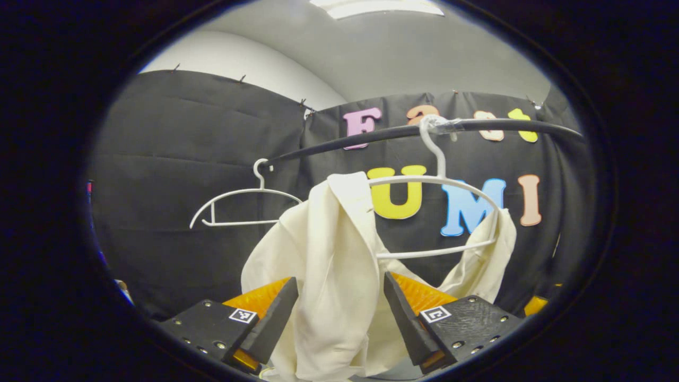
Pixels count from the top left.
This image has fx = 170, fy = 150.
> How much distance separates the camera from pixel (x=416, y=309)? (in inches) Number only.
2.9
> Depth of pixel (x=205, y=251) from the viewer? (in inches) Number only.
26.2
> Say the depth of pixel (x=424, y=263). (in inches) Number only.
27.7
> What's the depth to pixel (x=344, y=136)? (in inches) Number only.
43.9
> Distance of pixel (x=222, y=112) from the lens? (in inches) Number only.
31.4
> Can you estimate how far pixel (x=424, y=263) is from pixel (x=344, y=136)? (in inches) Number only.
39.9
